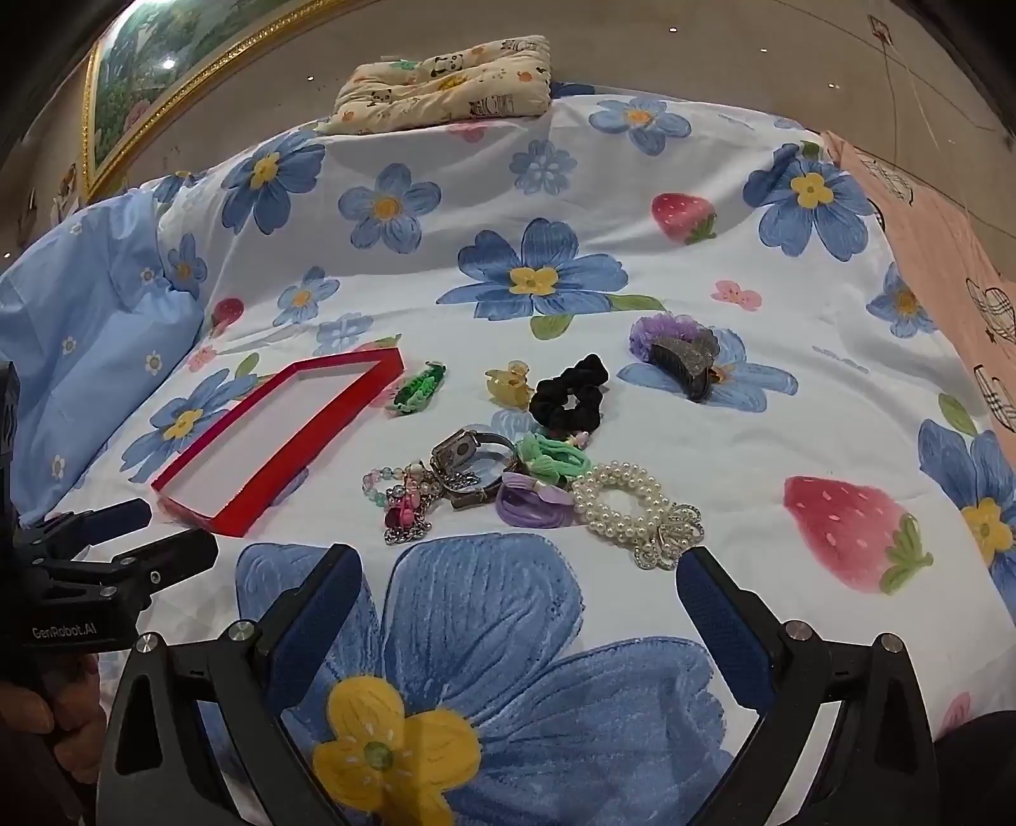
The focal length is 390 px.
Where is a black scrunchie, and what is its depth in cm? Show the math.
Pixel: (583, 380)
Edges: (538, 421), (599, 389)
Size in the image = √((599 - 538)² + (421 - 389)²) = 69 px
True size ≈ 5.6 cm
Depth = focal length × true size / size in the image = 390 × 5.6 / 69 = 31.7 cm
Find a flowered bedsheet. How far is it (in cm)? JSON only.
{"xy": [502, 675], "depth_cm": 14.5}
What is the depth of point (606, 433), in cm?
29.3
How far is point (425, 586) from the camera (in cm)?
17.5
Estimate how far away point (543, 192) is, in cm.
56.8
